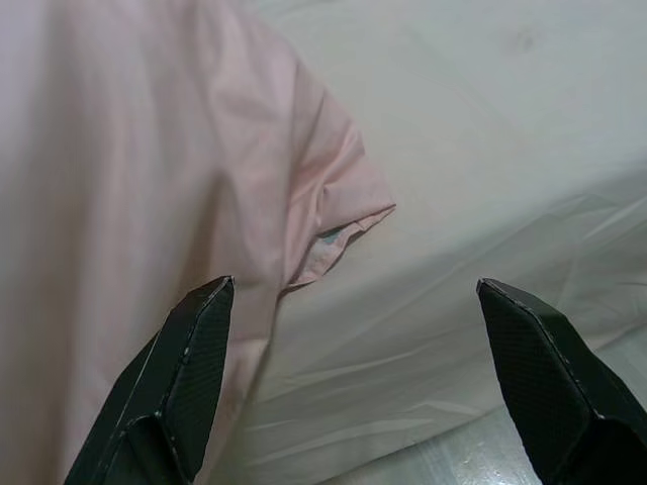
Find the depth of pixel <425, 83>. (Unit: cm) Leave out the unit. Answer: 35.3
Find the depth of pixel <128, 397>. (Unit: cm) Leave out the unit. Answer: 7.1
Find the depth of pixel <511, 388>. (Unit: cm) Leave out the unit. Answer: 9.5
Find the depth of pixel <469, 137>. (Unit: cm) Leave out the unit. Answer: 31.1
